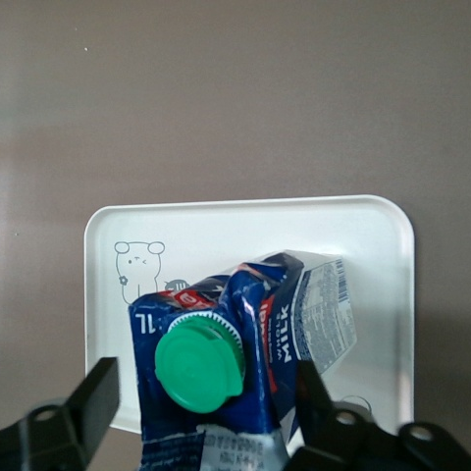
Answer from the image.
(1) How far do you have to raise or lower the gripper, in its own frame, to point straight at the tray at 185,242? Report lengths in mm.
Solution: up: 32 millimetres
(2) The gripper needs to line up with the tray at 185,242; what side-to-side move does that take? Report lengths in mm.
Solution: left: 33 millimetres
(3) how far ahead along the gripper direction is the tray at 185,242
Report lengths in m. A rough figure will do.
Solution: 0.19 metres
